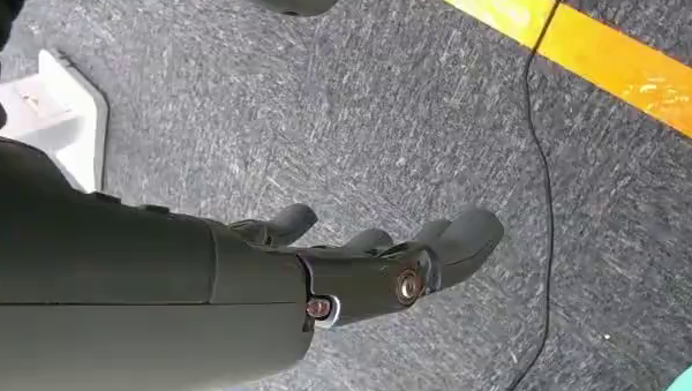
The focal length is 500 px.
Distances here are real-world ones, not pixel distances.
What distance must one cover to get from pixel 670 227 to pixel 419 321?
15.84 inches

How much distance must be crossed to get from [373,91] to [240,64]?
0.280 m

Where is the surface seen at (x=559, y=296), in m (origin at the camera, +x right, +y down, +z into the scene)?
(0.282, 0.134, 0.655)

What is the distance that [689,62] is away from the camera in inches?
18.87

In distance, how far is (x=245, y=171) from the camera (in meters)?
0.955

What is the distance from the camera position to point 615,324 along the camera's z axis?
2.037 feet

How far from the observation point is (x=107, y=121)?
119.9 cm

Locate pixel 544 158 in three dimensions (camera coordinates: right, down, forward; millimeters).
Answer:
(245, -46, 604)

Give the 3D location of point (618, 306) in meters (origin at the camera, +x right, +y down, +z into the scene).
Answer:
(0.337, 0.137, 0.610)

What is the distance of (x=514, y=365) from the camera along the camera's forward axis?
73.4cm

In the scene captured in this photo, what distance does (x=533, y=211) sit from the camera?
63.6 cm

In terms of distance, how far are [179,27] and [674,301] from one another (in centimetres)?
90.2

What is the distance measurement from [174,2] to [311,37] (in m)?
0.339

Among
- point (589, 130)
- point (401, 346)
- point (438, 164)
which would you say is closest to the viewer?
point (589, 130)

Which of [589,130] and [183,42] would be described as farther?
[183,42]

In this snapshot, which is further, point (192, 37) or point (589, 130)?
point (192, 37)

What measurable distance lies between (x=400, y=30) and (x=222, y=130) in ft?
1.443

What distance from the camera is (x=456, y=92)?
25.39 inches

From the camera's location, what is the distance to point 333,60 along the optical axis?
0.746 metres

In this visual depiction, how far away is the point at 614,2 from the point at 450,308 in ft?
1.562

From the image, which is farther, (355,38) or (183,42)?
(183,42)

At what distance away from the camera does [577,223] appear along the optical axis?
1.989ft

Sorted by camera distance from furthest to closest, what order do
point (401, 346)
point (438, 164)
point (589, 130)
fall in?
1. point (401, 346)
2. point (438, 164)
3. point (589, 130)
